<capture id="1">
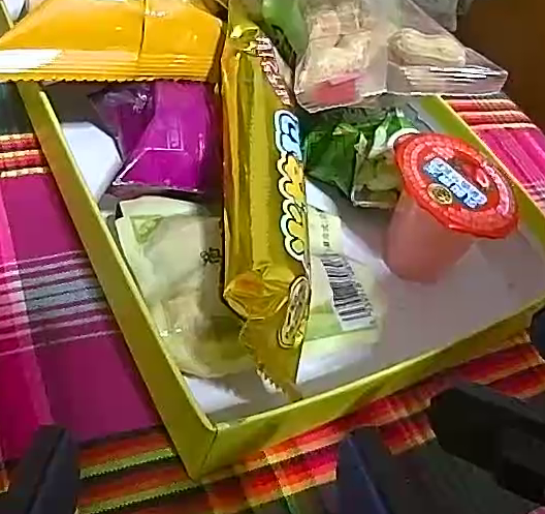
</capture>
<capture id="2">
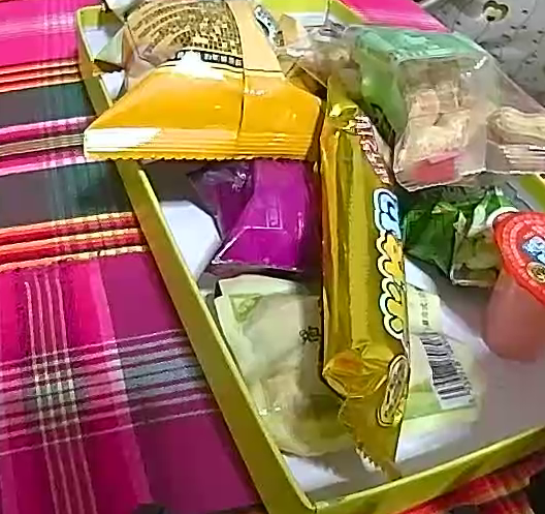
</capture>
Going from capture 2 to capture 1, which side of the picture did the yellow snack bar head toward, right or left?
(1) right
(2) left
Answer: (2) left
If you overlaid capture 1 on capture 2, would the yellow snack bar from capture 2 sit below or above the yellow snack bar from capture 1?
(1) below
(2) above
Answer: (1) below
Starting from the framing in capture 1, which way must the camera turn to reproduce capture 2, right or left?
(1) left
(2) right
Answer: (1) left
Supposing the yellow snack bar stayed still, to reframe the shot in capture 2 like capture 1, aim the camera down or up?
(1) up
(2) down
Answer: (2) down
